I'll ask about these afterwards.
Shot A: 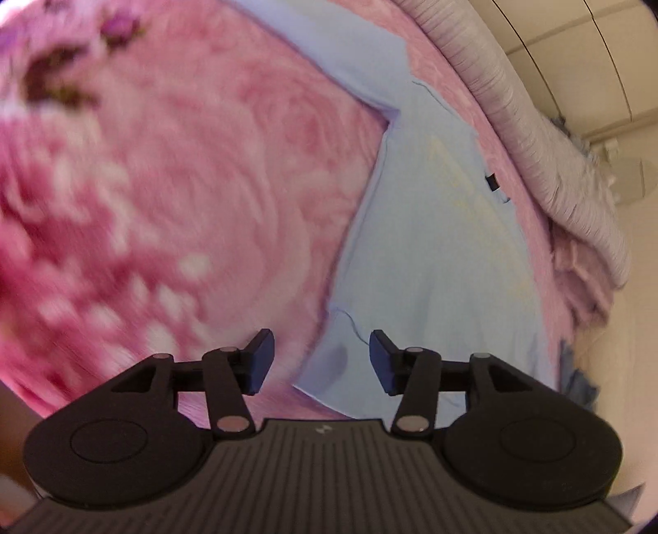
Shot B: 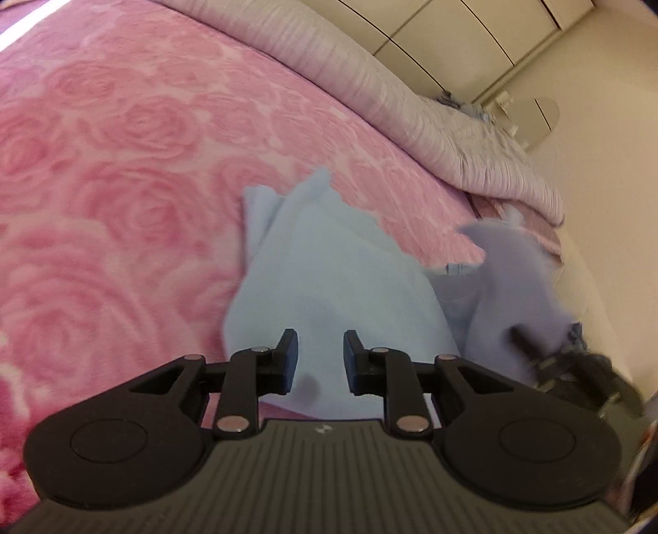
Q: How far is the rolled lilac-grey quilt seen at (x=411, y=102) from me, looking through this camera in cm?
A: 75.6
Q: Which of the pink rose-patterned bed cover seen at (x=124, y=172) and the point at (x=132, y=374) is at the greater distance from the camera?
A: pink rose-patterned bed cover seen at (x=124, y=172)
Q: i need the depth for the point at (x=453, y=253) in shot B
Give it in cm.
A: 59.5
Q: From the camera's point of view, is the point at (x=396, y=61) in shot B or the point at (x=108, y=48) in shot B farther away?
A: point at (x=396, y=61) in shot B
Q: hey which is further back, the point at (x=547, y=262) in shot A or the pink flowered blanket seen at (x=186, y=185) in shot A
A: point at (x=547, y=262) in shot A
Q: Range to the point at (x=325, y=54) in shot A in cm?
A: 24.8
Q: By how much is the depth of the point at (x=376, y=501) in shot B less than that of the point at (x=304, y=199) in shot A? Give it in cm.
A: 16.7
